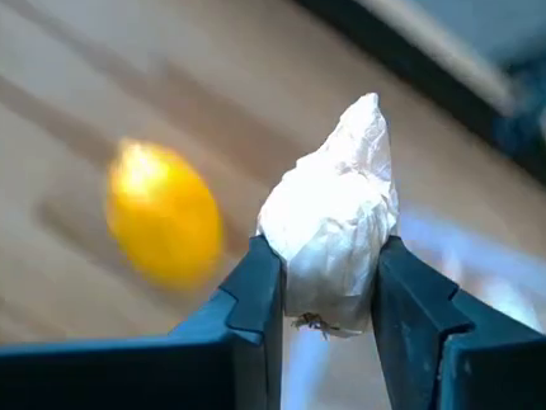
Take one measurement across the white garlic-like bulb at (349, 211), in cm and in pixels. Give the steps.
Physical size ≈ 3.2 cm
Opposite edges: (275, 187), (397, 228)
Size in the image = sqrt((397 - 275)^2 + (228 - 187)^2) = 129 px
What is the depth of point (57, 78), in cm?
22.4
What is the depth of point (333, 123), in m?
0.24
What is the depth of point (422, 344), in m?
0.07
